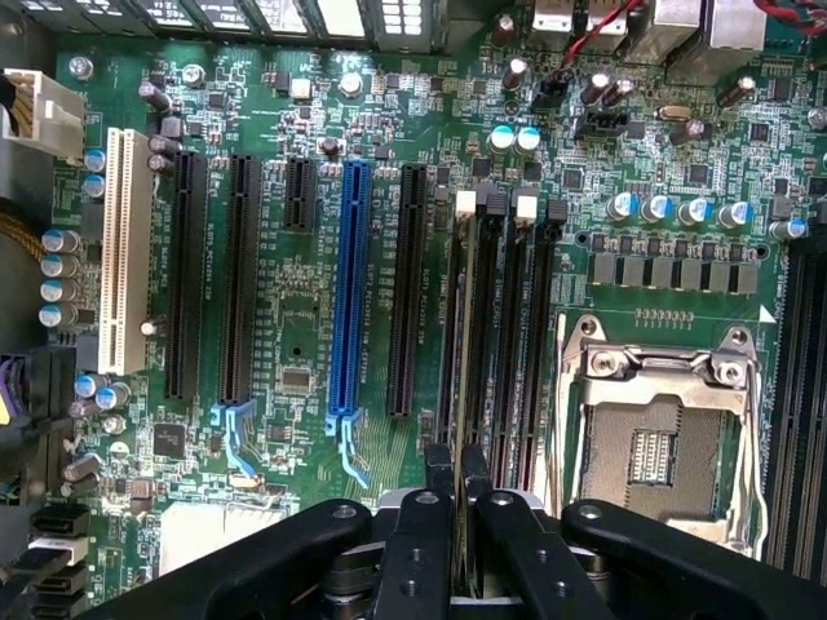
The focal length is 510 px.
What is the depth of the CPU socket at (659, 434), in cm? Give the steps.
Actual span ≈ 7.6 cm
Edges: (553, 427), (758, 441)
Span in the image = √((758 - 553)² + (441 - 427)²) = 205 px
Depth = focal length · actual span / span in the image = 510 · 7.6 / 205 = 18.9 cm
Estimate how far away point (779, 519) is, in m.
0.19
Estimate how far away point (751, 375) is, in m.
0.18
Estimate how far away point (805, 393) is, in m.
0.18
